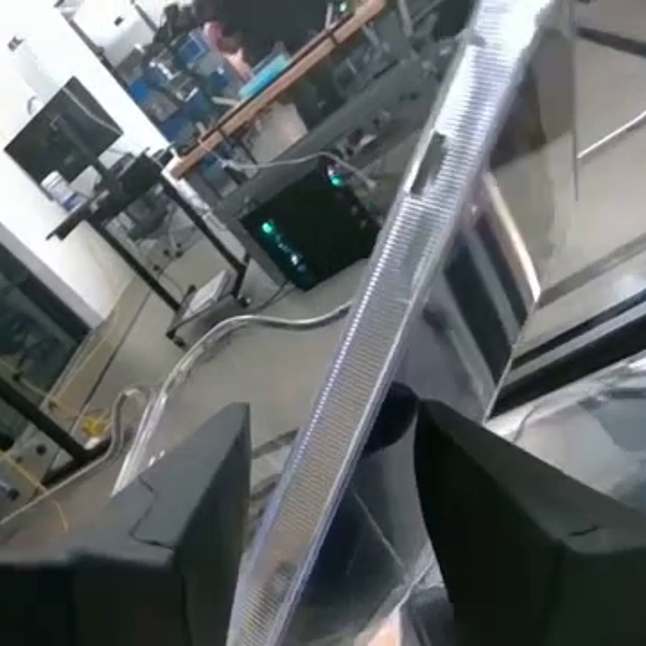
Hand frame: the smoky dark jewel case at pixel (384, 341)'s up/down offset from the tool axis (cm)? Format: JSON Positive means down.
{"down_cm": -2.0}
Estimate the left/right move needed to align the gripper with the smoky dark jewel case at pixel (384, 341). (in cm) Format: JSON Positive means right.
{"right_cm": 0.7}
